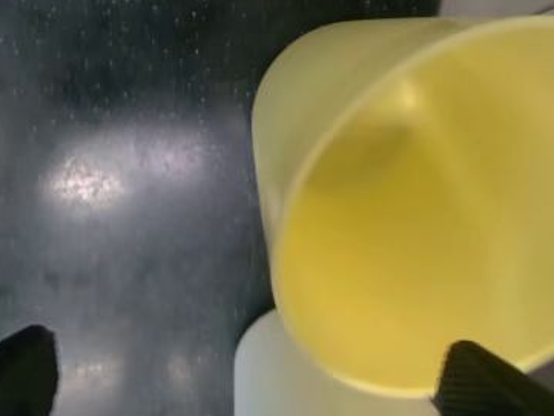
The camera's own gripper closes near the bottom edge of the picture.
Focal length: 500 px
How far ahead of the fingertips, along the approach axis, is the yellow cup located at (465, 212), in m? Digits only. 0.052
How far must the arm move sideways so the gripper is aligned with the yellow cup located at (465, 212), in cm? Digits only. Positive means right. +6.1
